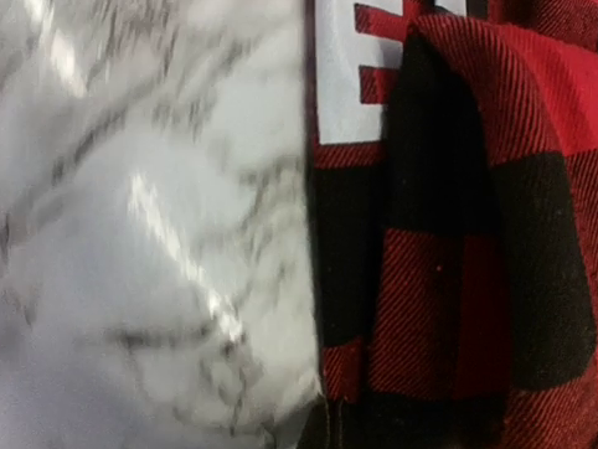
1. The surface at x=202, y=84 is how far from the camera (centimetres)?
About 7 centimetres
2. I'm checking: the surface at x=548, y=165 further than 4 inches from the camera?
No
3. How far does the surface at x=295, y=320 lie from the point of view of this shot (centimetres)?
About 9 centimetres
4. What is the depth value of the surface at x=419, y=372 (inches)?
About 3 inches
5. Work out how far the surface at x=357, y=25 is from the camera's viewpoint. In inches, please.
About 3 inches
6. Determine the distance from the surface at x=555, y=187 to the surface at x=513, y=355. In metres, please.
About 0.03 metres
